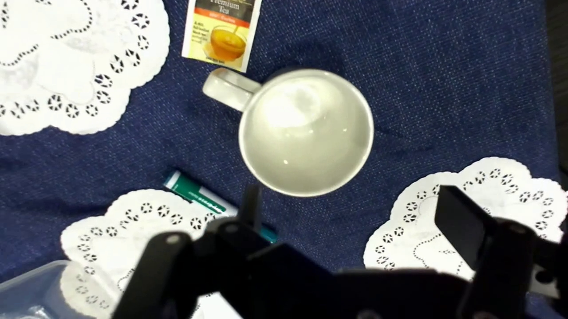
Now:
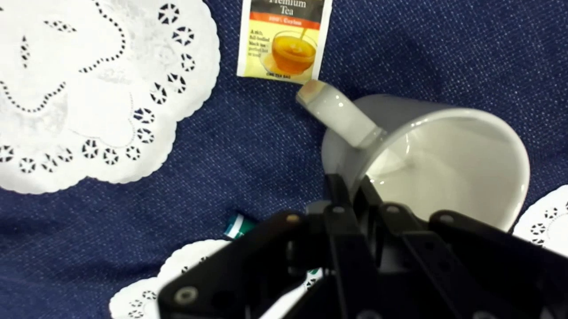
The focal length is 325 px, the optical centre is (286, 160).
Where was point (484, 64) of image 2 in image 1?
[373, 73]
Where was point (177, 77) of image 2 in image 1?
[133, 53]
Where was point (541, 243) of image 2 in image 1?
[414, 217]
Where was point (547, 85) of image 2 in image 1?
[421, 95]
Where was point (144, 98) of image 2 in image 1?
[105, 66]
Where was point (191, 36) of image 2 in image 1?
[147, 22]
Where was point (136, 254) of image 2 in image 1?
[88, 196]
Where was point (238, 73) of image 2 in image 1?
[183, 55]
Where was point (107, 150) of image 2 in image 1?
[70, 105]
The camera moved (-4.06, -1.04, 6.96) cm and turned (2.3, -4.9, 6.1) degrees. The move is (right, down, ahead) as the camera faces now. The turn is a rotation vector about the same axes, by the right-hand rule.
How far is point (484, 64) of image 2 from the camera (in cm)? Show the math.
Match in image 1: (373, 73)
Lens distortion: small
Corrected for the turn = (373, 73) rotated by (-2.3, 4.9, -6.1) degrees = (393, 74)
Shift in x = 393 - 484 = -91 px
Pixels from centre = 393 - 286 = 107 px
Depth = (focal length * move right - pixels from centre * move ahead) / shift = (325 * (-4.06) - 107 * 6.96) / (-91) = (-1319.5 - 744.72) / (-91) = -2064.22 / (-91) = 22.7 cm
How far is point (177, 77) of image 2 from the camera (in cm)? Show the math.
Match in image 1: (133, 53)
Lens distortion: small
Corrected for the turn = (133, 53) rotated by (-2.3, 4.9, -6.1) degrees = (158, 85)
Shift in x = 158 - 177 = -19 px
Pixels from centre = 158 - 286 = -128 px
Depth = (focal length * move right - pixels from centre * move ahead) / shift = (325 * (-4.06) - (-128) * 6.96) / (-19) = (-1319.5 - (-890.88)) / (-19) = -428.62 / (-19) = 22.6 cm
